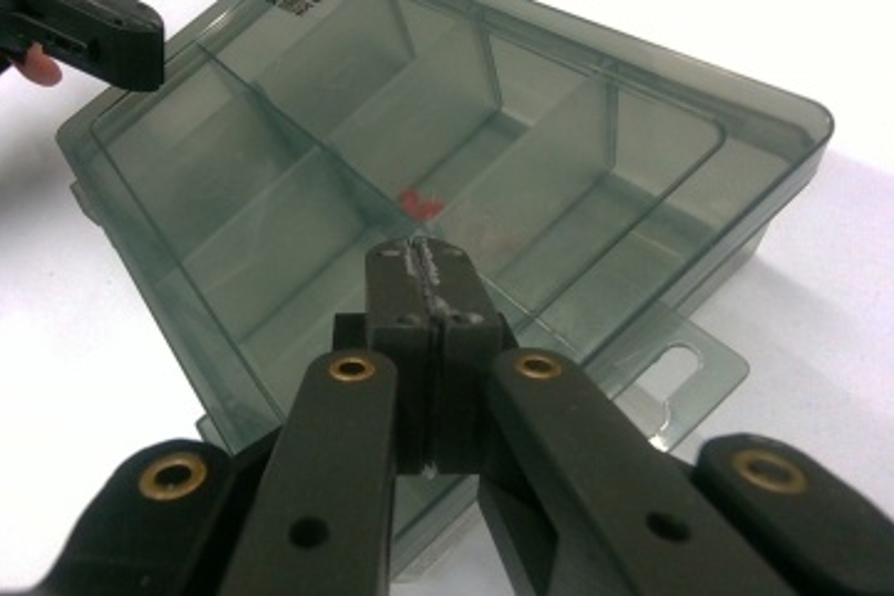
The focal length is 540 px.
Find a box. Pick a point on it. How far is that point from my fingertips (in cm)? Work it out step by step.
Where the fingertips would meet: pixel (414, 329), depth ≈ 11.2 cm
Box: pixel (483, 125), depth ≈ 19.2 cm
Ahead = object depth − fingertip depth = 19.2 − 11.2 = 8.0 cm
Right of the fingertips ≈ 3.1 cm
Down from the fingertips ≈ -6.8 cm
Straight-line distance = √(ahead² + right² + down²) = √(8.0² + 3.1² + (-6.8)²) = 10.9 cm
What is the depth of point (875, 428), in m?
0.116
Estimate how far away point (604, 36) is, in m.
0.190
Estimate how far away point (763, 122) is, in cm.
11.5
